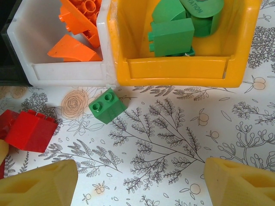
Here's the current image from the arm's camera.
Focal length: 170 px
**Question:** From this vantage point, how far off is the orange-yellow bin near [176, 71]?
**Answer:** around 15.9 centimeters

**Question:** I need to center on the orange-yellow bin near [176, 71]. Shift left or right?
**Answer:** right

